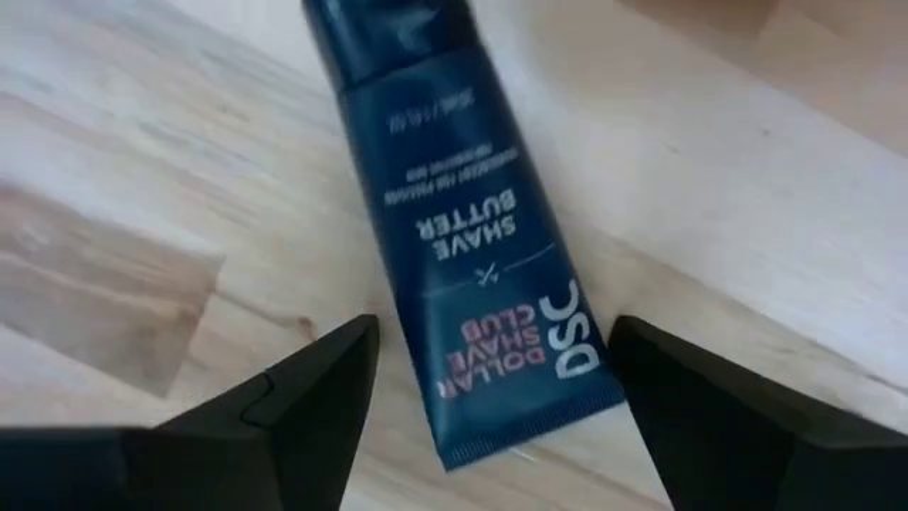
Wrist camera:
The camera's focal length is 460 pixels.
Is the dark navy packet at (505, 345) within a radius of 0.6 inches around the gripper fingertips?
No

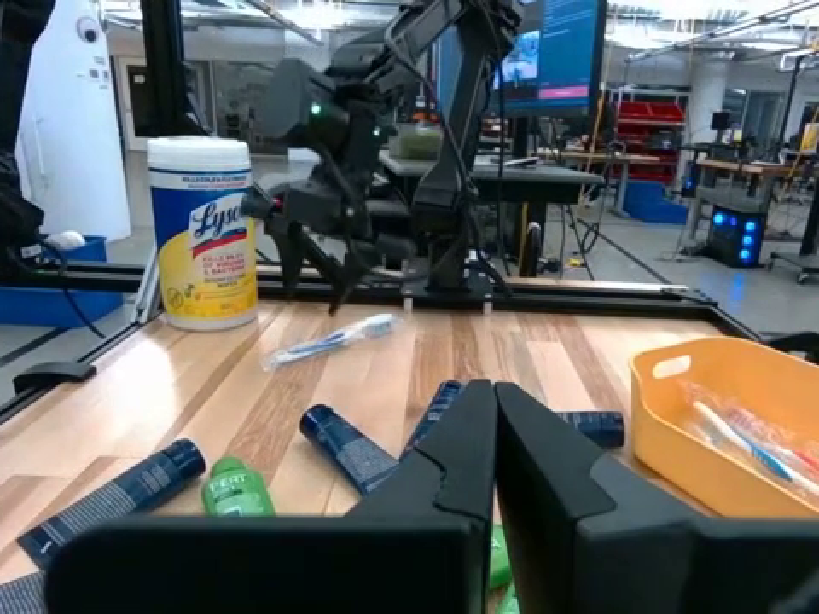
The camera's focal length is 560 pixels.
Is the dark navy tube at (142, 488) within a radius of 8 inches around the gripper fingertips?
No

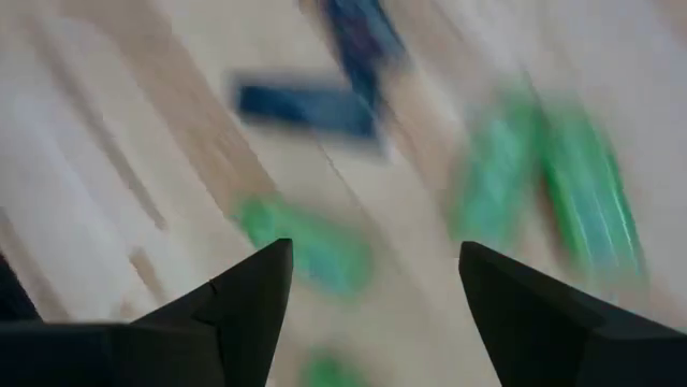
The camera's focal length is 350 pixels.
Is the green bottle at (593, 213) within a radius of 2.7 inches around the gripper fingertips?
No

